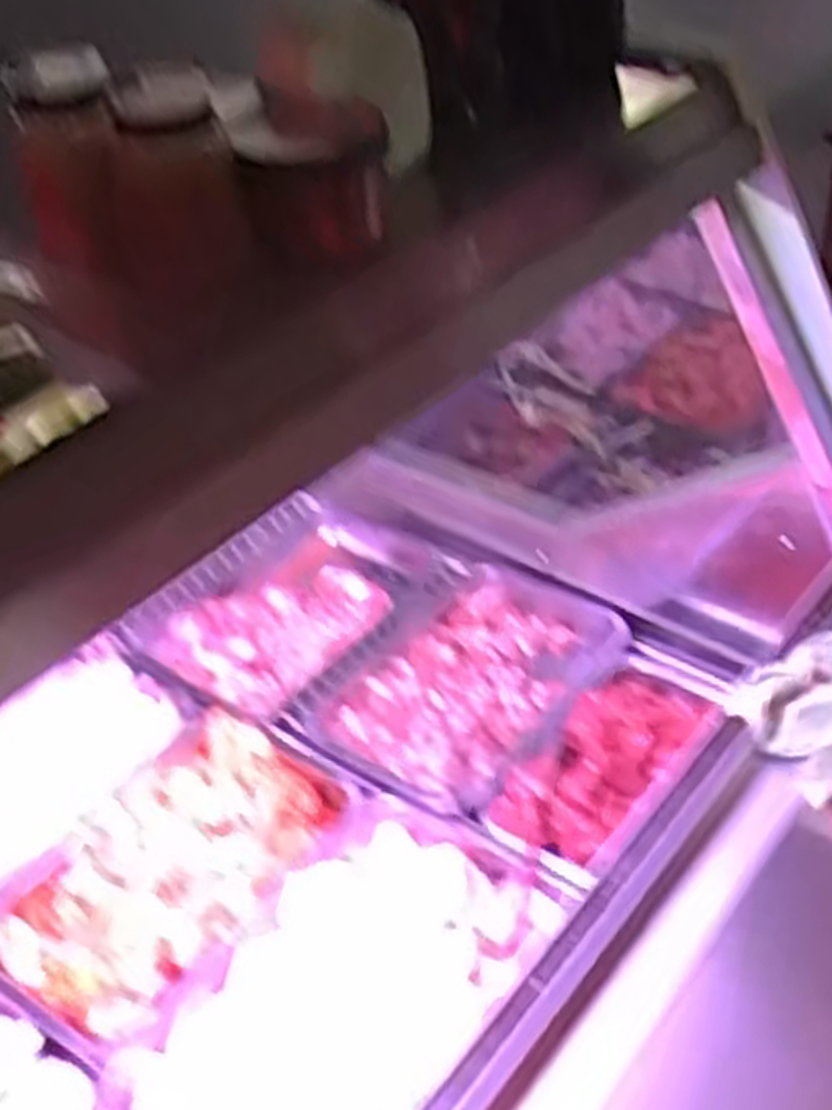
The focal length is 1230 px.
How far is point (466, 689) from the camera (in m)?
1.209
